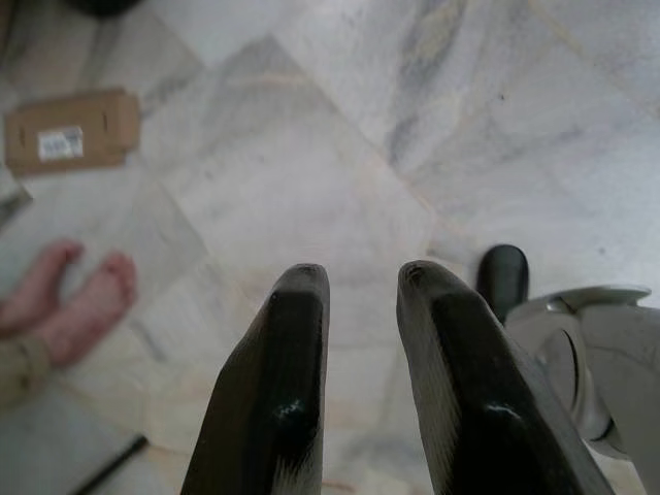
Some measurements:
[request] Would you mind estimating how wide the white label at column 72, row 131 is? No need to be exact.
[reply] 6 cm
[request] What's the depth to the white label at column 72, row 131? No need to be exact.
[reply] 81 cm
